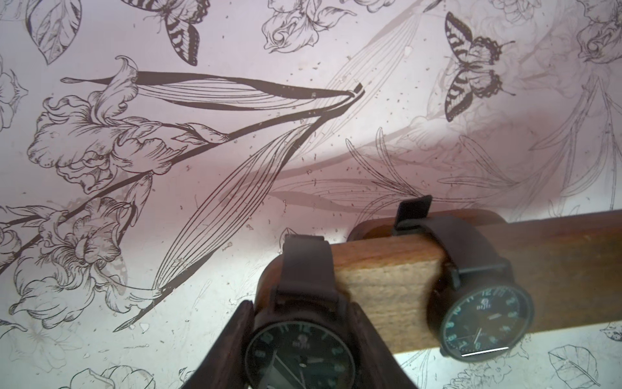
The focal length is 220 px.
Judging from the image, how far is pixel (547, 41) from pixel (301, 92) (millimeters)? 228mm.
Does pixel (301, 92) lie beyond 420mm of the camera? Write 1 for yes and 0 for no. 0
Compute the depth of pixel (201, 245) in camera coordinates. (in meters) 0.18m.
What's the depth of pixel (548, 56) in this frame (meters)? 0.20m.
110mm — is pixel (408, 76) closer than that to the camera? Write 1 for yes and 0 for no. 0
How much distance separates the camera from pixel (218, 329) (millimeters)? 175mm.
